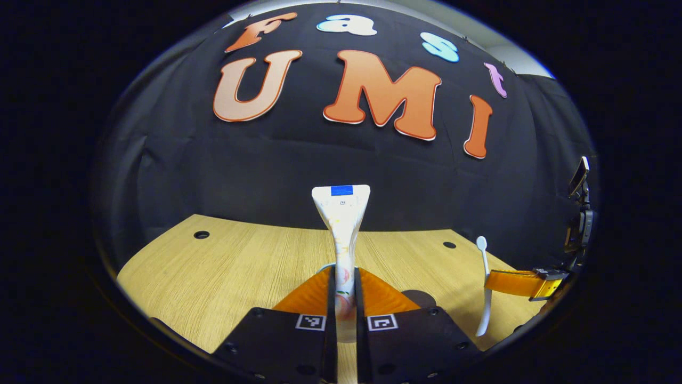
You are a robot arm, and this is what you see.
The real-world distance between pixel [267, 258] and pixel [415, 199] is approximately 0.587 meters.
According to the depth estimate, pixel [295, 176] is 0.578 meters from the camera.
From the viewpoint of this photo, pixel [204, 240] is 0.427 meters away.
